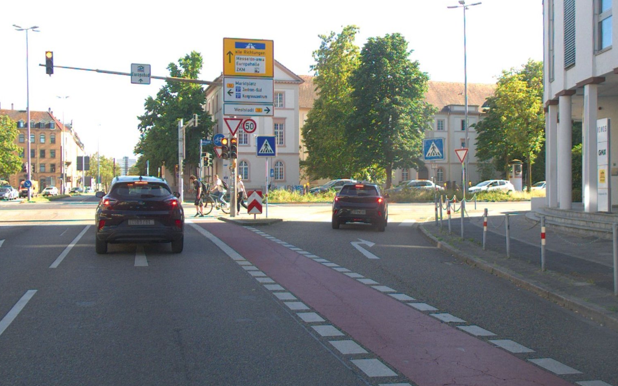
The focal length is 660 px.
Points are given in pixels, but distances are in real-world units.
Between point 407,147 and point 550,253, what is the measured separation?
53266mm

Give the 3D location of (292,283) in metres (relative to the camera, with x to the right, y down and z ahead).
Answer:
(-0.25, 1.32, 10.08)

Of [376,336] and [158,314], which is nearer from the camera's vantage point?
[376,336]

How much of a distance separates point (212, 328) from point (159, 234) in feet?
21.7

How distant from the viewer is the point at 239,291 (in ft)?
30.5

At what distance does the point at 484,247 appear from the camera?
1534 cm

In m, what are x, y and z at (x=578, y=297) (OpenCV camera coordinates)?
(3.61, 1.33, 8.83)

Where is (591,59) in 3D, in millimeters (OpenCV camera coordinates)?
(7876, -3537, 18311)

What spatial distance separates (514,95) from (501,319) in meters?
46.0

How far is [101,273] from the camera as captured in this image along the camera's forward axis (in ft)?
35.7

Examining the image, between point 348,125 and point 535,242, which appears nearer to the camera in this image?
point 535,242

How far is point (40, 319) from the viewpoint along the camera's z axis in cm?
724

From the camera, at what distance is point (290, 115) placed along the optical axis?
248 ft

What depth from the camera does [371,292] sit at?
938 cm

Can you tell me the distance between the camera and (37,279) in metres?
10.1

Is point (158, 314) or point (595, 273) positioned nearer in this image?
point (158, 314)

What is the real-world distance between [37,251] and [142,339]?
8.40 metres

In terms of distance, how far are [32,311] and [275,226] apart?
14528 mm

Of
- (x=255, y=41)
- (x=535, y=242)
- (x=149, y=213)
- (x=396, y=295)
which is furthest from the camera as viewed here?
(x=255, y=41)

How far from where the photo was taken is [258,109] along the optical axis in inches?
1071

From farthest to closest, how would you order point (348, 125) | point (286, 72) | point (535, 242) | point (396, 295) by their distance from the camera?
point (286, 72) > point (348, 125) > point (535, 242) > point (396, 295)

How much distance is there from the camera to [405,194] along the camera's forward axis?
47.9 m

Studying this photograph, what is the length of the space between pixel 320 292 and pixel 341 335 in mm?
2475
